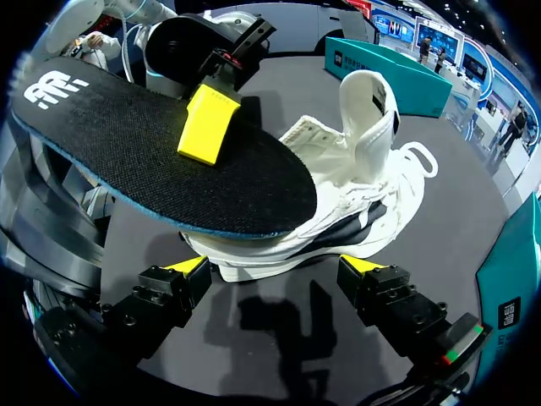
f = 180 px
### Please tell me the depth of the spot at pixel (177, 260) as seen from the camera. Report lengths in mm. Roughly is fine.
192

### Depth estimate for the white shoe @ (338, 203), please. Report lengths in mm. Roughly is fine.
100

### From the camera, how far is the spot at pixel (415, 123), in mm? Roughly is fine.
331

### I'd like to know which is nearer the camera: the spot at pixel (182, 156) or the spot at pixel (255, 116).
spot at pixel (182, 156)

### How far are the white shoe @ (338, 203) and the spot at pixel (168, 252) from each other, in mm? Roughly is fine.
215

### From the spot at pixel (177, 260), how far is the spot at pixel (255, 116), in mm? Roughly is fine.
311

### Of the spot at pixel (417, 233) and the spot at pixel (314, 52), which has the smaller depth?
spot at pixel (417, 233)

